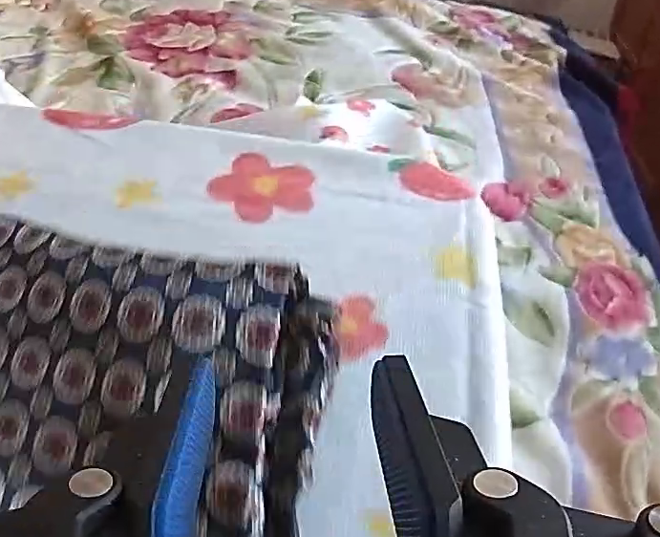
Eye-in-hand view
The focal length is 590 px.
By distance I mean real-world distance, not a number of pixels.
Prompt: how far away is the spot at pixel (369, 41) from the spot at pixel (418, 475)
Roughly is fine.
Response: 1138 mm

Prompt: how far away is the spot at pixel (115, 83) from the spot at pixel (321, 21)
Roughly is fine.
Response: 465 mm

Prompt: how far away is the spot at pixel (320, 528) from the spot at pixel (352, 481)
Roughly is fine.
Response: 28 mm

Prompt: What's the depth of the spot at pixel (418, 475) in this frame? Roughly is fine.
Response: 86 mm

